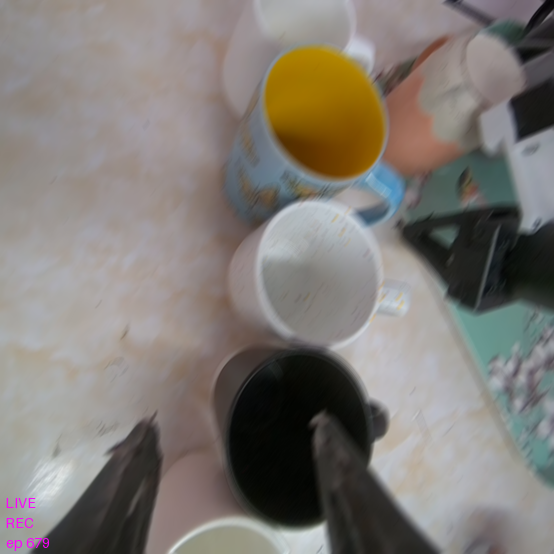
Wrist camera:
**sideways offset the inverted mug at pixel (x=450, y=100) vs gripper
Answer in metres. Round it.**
right 0.18 meters

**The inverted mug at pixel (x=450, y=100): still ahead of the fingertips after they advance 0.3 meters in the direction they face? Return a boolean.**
false

